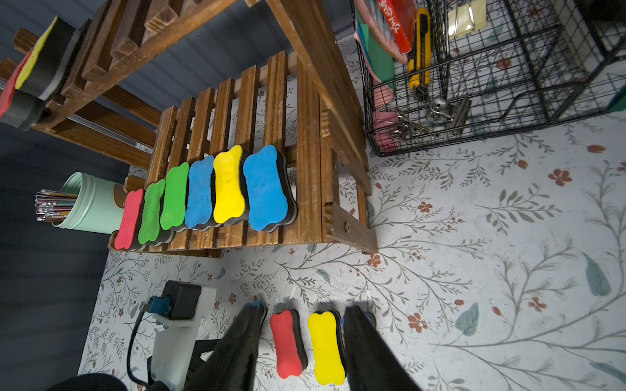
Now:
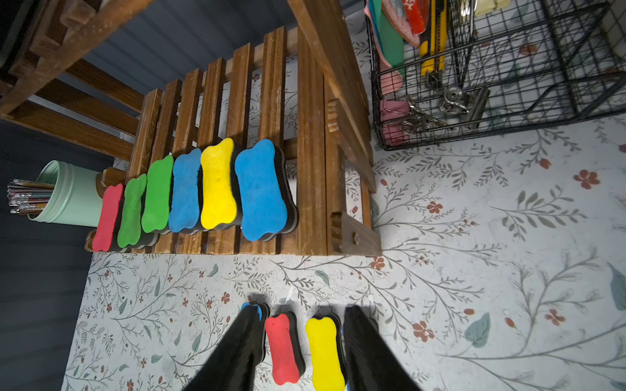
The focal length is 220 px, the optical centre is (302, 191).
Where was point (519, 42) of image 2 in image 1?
[496, 58]
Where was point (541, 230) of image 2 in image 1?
[521, 225]
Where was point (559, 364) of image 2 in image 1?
[543, 348]
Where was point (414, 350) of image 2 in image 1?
[410, 340]
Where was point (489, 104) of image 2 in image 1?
[471, 113]
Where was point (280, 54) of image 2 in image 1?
[282, 74]
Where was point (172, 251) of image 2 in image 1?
[186, 247]
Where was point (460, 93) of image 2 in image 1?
[444, 103]
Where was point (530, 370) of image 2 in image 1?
[516, 355]
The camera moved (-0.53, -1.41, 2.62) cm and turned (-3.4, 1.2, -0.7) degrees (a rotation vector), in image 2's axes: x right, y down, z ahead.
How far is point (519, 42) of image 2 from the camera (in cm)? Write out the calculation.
Match in image 1: (496, 58)
Lens distortion: small, but non-square pixels can throw off triangulation
Depth ≈ 26.4 cm
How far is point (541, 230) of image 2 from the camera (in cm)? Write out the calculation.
Match in image 1: (521, 225)
Lens distortion: small
Corrected for the turn = (521, 225) rotated by (3.4, -1.2, 0.7) degrees = (510, 214)
Shift in x = 510 − 541 = -31 px
Pixels from centre = 510 − 302 = 208 px
Depth = (focal length × move right − pixels from centre × move ahead) ÷ shift = (220 × (-0.53) − 208 × 2.62) ÷ (-31) = (-116.6 − 544.96) ÷ (-31) = -661.56 ÷ (-31) = 21.3 cm
